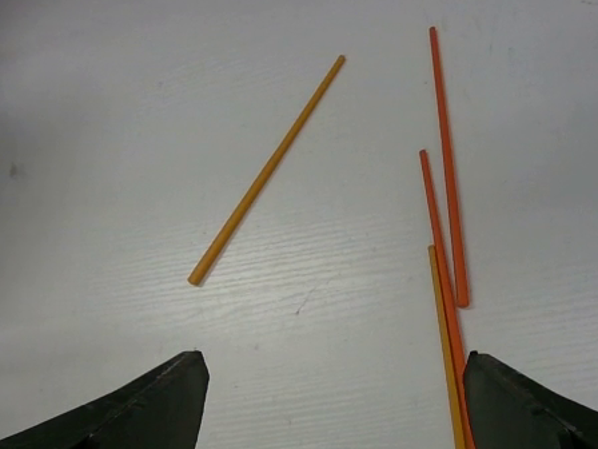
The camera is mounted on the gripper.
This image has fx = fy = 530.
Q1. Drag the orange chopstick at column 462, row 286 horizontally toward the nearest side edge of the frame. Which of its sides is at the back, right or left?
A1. left

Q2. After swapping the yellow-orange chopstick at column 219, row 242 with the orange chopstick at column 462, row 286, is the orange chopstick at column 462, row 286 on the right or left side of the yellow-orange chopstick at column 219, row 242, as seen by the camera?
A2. left

